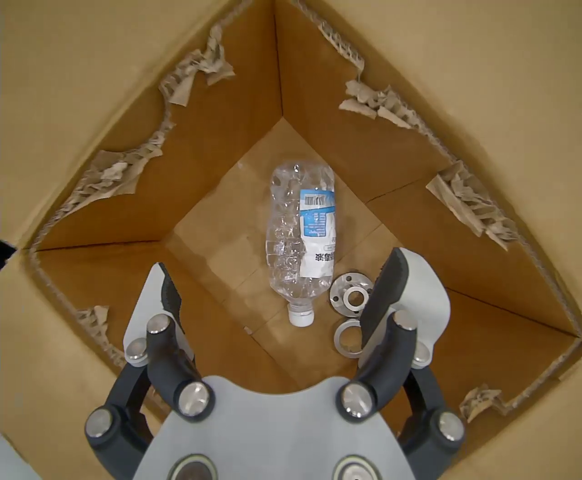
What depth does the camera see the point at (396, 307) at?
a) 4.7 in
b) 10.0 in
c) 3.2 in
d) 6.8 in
c) 3.2 in
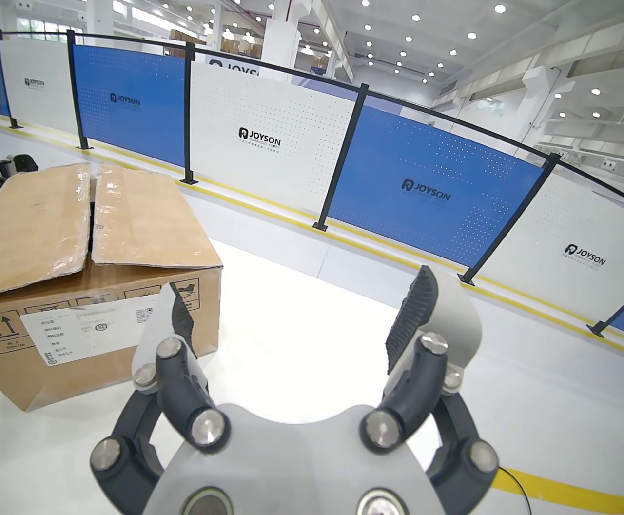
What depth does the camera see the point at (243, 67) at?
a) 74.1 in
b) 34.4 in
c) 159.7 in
a) 74.1 in
